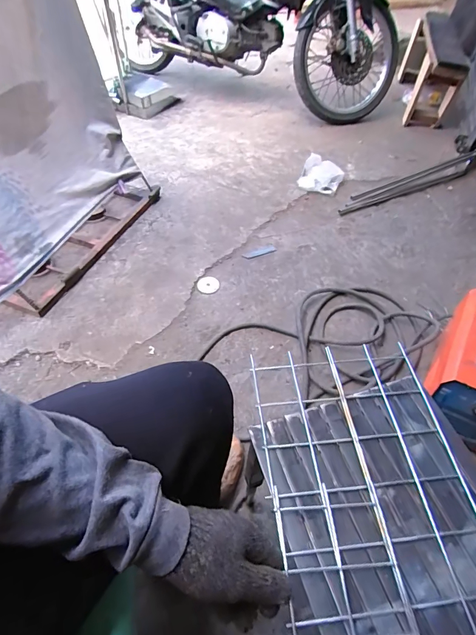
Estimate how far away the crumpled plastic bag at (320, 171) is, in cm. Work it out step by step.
Endpoints: (304, 163), (342, 182)
Actual size ~ 17.6 cm
Size in the image = sqrt((342 - 304)**2 + (182 - 163)**2) = 42 px
Focal length ~ 360 px
Distance = focal length * actual size / size in the image = 360 * 17.6 / 42 = 150.9 cm
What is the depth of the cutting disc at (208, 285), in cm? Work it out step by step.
Endpoints: (196, 285), (220, 285)
Actual size ~ 7.5 cm
Size in the image = 220 - 196 = 24 px
Distance = focal length * actual size / size in the image = 360 * 7.5 / 24 = 112.5 cm
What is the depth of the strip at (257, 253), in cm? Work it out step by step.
Endpoints: (243, 257), (275, 247)
Actual size ~ 11.6 cm
Size in the image = sqrt((275 - 243)**2 + (257 - 247)**2) = 34 px
Distance = focal length * actual size / size in the image = 360 * 11.6 / 34 = 122.8 cm
